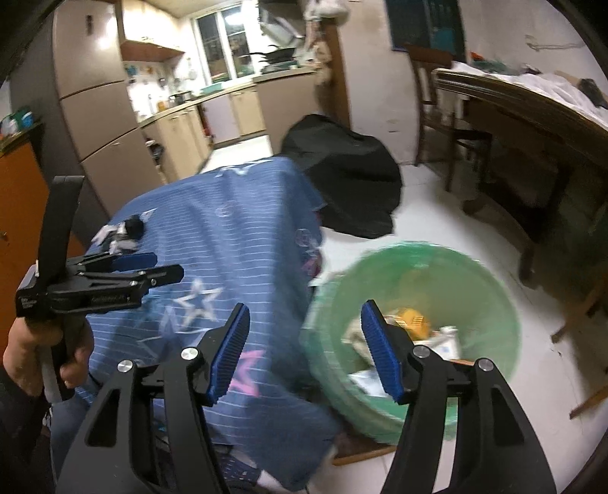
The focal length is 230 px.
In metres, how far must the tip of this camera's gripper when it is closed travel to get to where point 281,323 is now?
0.13

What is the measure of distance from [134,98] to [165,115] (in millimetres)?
882

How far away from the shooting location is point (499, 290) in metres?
0.22

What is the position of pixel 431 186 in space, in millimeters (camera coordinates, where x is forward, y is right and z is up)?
(1321, 810, 421)

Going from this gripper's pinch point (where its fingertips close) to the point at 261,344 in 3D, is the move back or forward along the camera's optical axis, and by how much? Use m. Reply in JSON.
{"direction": "forward", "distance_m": 0.084}

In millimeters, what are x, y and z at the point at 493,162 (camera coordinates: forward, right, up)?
(1164, 1330, 627)

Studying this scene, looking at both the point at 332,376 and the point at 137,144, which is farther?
the point at 137,144

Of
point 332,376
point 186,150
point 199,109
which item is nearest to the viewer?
point 332,376

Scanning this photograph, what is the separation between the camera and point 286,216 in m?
0.40

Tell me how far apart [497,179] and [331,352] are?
5.798ft

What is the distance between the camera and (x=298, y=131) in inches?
53.63

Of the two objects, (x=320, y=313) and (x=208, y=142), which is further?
(x=208, y=142)

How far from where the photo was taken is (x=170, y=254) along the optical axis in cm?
34.3

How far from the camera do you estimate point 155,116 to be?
4.346ft

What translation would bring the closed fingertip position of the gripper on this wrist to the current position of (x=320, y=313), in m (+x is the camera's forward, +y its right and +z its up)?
(0.128, 0.015, -0.034)

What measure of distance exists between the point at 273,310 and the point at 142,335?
0.18 meters

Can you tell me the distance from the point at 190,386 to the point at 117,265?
233 mm

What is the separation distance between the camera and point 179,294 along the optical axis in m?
0.27

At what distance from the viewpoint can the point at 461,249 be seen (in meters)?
0.91

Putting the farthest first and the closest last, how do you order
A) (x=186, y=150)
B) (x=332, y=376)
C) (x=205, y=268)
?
1. (x=186, y=150)
2. (x=205, y=268)
3. (x=332, y=376)

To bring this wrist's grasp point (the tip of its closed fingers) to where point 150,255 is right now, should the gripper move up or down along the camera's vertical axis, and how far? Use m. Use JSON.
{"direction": "up", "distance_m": 0.032}

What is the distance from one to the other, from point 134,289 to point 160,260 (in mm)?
226

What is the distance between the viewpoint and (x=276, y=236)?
13.35 inches

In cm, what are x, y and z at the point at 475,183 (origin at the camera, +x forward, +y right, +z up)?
(128.3, 120.0, 48.1)

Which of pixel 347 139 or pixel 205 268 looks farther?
pixel 347 139

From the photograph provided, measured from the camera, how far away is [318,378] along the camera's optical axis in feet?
0.76

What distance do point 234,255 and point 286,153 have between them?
4.101 feet
